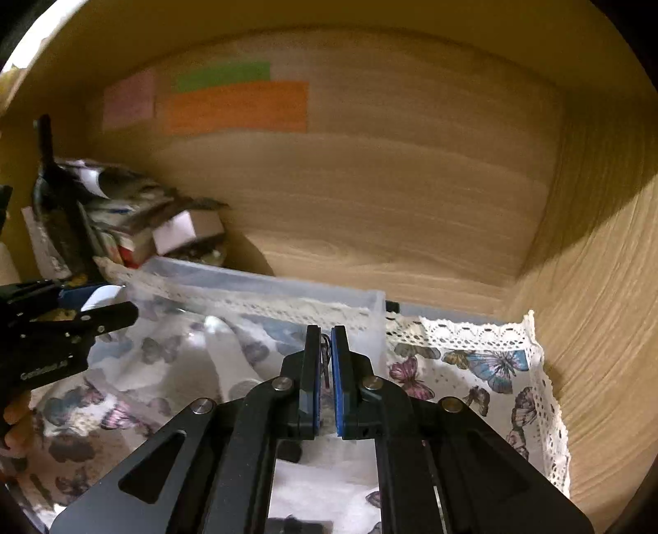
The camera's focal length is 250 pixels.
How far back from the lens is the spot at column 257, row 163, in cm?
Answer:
28.6
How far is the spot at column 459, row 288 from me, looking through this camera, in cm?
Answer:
32.3
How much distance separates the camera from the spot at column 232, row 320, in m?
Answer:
0.279
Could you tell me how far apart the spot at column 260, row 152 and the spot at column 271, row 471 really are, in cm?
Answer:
30.8
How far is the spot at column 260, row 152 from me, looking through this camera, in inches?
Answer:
10.9
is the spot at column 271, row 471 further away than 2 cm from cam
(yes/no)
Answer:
Yes
